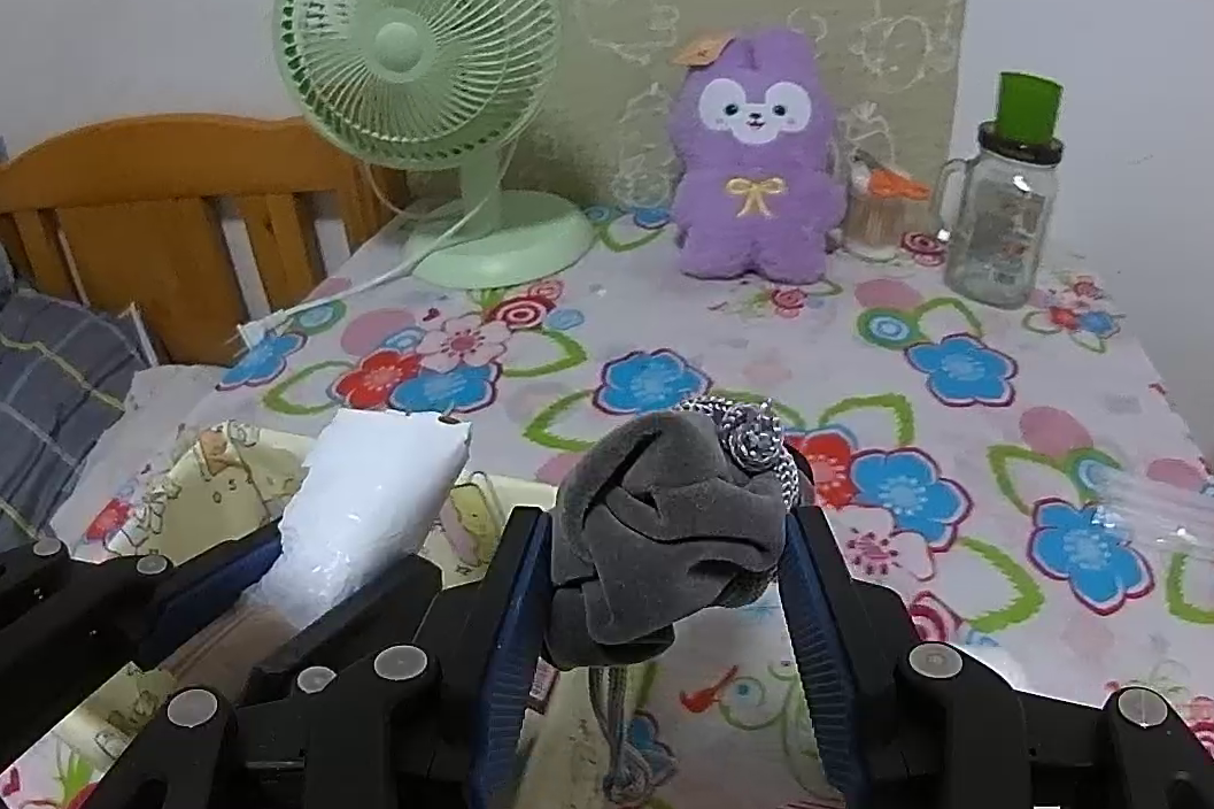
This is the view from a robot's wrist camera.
> How broad is the purple plush toy at pixel (757, 201)?
That'd be about 4.7 inches.
> Please report the distance between the lens and the grey drawstring pouch at pixel (660, 533).
It's about 4.0 inches away.
> Which lies at the greater depth: the purple plush toy at pixel (757, 201) or the green fan at pixel (418, 14)?
That's the purple plush toy.
